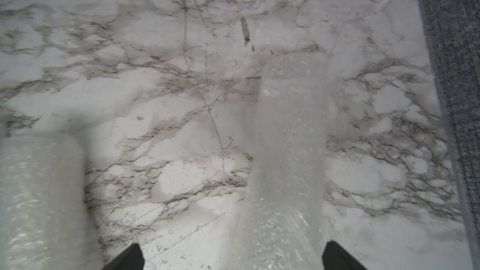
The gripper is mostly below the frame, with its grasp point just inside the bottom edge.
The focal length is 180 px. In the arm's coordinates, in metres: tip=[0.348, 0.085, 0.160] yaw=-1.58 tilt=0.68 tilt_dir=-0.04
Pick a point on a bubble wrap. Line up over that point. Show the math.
Bubble wrap: pixel (46, 254)
Going straight down, the gripper lands at: (228, 220)
Gap right in the image: about -0.178 m
Gap up in the image: about -0.025 m
Image right, in the arm's axes = (cos(yaw), sin(yaw)) = (cos(-1.58), sin(-1.58)) = (-0.009, -1.000)
Image up, in the arm's axes = (-sin(yaw), cos(yaw)) = (1.000, -0.009)
Move = gap right * image right + gap up * image up = -0.178 * (-0.009, -1.000) + (-0.025) * (1.000, -0.009) = (-0.023, 0.178) m
New position = tip + move = (0.348, 0.085) + (-0.023, 0.178) = (0.325, 0.263) m
Length of the move = sqrt((-0.023)^2 + 0.178^2) = 0.179 m
Already lined up (within 0.02 m)? 0.179 >= 0.02, so no
